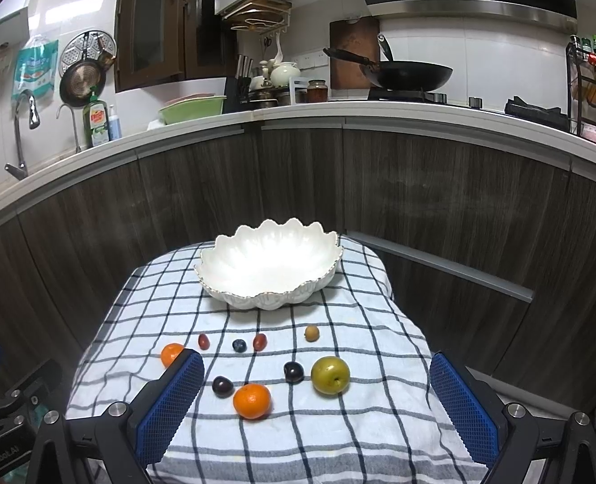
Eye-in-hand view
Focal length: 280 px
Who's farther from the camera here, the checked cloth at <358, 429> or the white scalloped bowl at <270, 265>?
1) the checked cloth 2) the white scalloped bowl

2)

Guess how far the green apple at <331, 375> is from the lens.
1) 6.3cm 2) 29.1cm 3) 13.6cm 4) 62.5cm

2)

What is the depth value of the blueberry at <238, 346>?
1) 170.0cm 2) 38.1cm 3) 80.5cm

2)

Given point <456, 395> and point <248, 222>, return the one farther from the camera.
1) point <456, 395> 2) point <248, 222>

2)

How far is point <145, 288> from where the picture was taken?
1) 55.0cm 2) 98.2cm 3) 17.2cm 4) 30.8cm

1)

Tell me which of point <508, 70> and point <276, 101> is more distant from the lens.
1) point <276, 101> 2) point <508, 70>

1)

